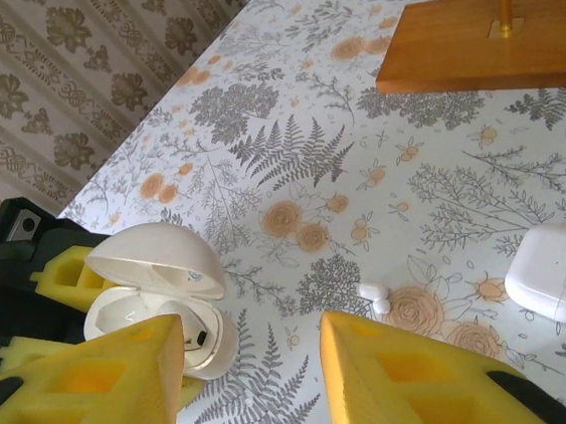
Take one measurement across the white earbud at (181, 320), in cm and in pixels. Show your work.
Physical size ~ 1.6 cm
Edges: (166, 301), (201, 345)
Size in the image = sqrt((201 - 166)**2 + (345 - 301)**2) = 56 px
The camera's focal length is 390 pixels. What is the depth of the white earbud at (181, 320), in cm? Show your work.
Depth = focal length * physical size / size in the image = 390 * 1.6 / 56 = 11.1 cm
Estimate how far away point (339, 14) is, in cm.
53.4
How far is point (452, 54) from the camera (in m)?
0.372
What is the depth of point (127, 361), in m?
0.070
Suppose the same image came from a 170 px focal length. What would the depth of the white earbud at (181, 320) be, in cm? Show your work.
Depth = focal length * physical size / size in the image = 170 * 1.6 / 56 = 4.9 cm
